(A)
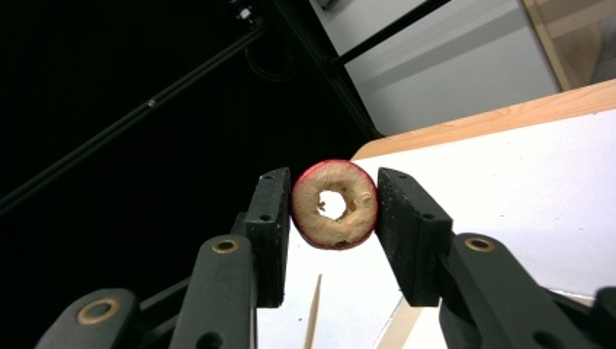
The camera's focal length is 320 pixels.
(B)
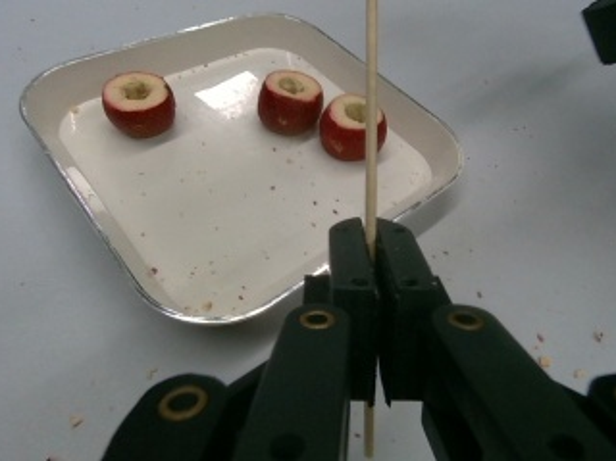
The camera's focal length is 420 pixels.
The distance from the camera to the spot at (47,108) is 183 millimeters.
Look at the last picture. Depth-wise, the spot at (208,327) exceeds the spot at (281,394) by 89 millimeters.
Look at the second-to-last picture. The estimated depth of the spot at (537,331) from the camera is 45 millimeters.
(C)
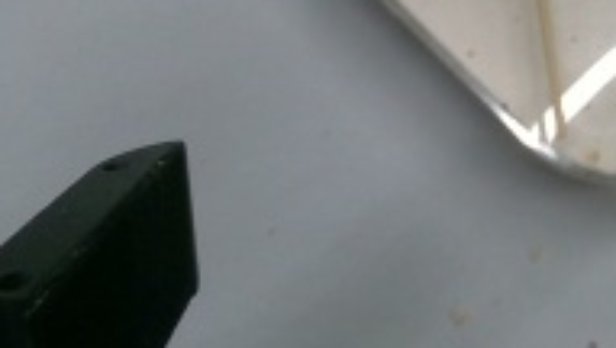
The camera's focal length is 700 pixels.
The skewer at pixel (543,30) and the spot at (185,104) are 92 millimeters apart.
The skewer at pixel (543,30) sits 172 millimeters from the camera.
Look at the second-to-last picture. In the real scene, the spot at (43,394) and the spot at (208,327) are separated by 51 millimeters, point to point.
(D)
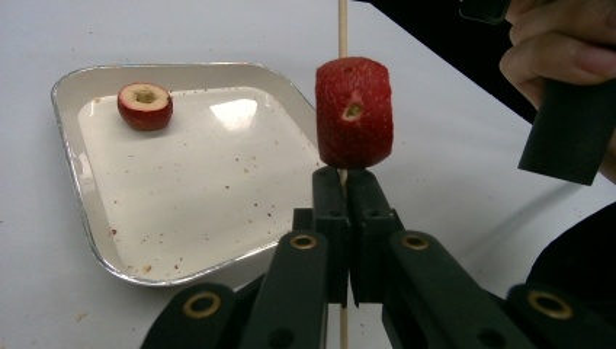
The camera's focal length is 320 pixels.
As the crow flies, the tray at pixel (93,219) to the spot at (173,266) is 40 millimeters.
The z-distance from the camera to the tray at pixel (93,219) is 135 millimeters.
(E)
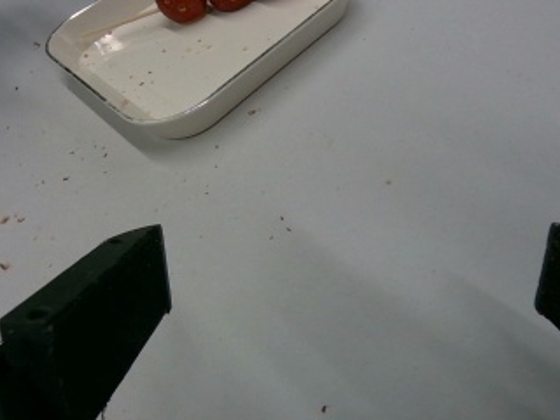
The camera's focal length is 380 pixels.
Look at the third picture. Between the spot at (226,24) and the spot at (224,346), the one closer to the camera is the spot at (224,346).
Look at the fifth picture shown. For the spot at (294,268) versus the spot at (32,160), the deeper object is the spot at (32,160).
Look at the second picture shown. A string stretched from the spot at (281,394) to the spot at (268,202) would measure 126 millimeters.
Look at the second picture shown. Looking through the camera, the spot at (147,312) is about 145 millimeters away.
